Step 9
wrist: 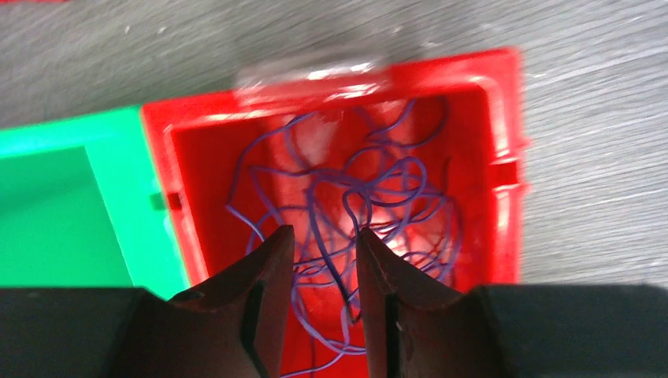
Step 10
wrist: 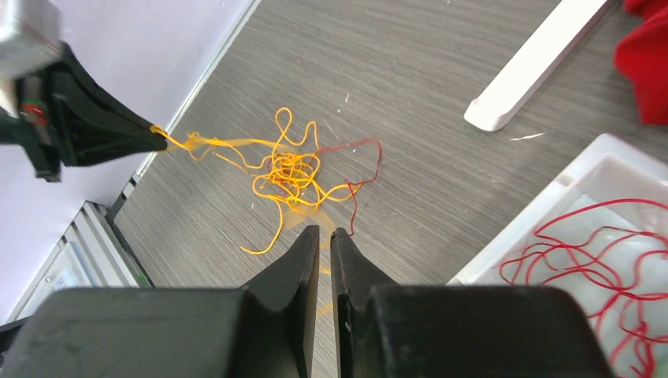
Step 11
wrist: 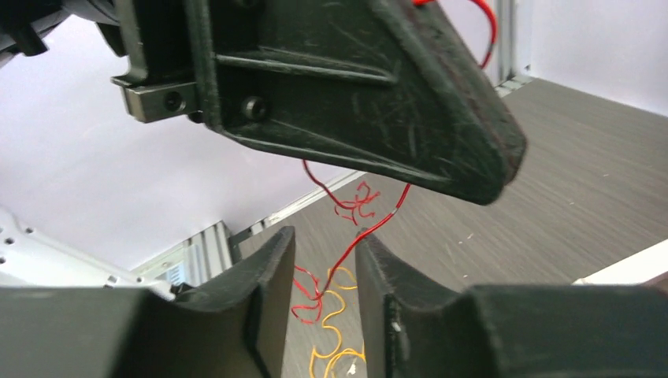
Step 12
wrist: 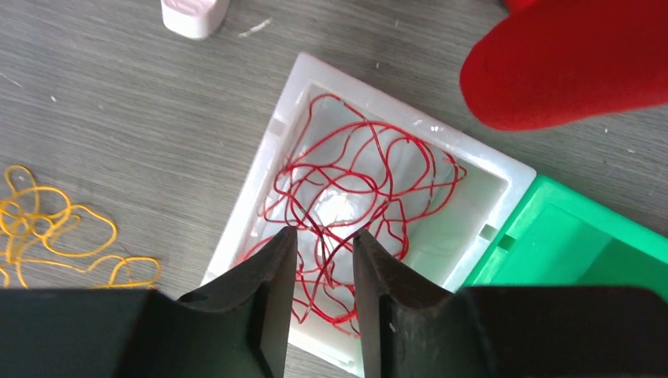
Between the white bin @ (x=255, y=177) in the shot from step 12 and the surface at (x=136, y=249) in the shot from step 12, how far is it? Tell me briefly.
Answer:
I get 17cm.
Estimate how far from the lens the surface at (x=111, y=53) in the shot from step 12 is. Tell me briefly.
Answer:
Depth: 23cm.
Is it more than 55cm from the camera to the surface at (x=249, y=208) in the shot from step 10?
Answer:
No
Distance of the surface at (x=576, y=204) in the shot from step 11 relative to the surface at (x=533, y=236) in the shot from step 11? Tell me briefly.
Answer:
Around 8cm, point to point.
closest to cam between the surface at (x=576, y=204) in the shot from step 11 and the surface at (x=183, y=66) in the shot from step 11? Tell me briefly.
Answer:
Looks like the surface at (x=183, y=66) in the shot from step 11.
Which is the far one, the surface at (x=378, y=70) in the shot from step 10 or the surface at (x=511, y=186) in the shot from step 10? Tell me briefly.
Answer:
The surface at (x=378, y=70) in the shot from step 10, it's more distant.
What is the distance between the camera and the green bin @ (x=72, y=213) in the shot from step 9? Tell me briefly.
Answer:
About 20cm from the camera.
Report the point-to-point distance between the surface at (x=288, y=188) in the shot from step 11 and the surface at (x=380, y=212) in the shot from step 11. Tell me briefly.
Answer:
24cm
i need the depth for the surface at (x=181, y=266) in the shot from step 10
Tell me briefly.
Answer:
The camera is 43cm from the surface at (x=181, y=266) in the shot from step 10.
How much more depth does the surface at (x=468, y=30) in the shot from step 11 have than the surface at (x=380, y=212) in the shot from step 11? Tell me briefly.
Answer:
The gap is 12cm.
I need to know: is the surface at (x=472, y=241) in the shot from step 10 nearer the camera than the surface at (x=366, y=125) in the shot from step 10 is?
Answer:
Yes
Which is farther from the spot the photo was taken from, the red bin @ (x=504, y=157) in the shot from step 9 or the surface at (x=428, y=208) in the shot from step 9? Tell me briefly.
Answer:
Farther: the surface at (x=428, y=208) in the shot from step 9
